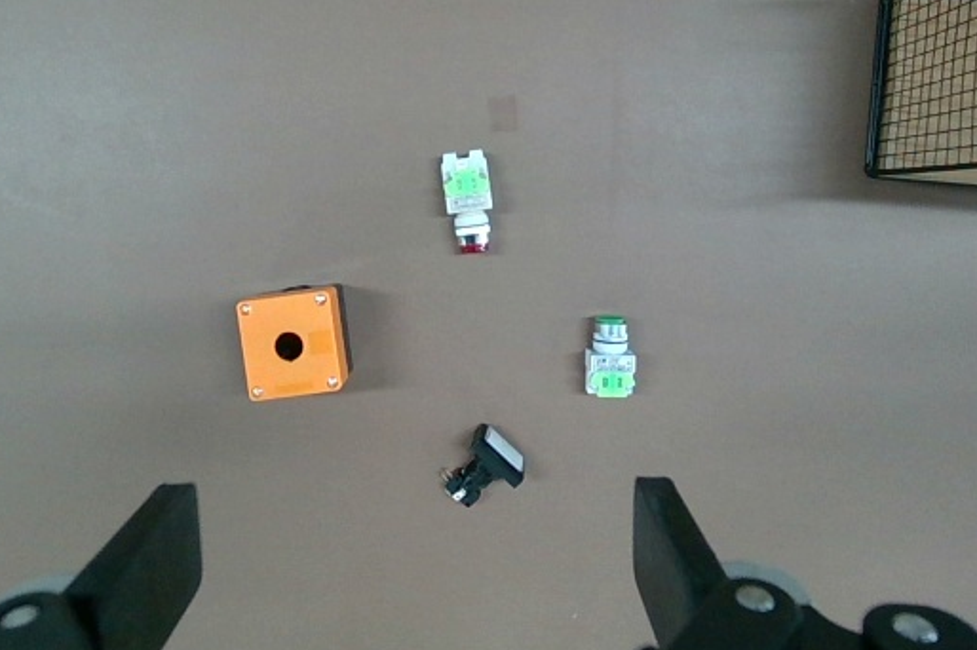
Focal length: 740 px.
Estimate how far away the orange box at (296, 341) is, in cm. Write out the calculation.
Physical span ~ 8.0 cm
Endpoints: (241, 349), (347, 335)
Span in the image = sqrt((347 - 241)**2 + (349 - 335)**2) = 107 px
Depth = focal length * physical span / span in the image = 740 * 8.0 / 107 = 55.3 cm
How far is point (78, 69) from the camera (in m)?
0.611
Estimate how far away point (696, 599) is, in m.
0.112
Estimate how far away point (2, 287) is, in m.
0.614
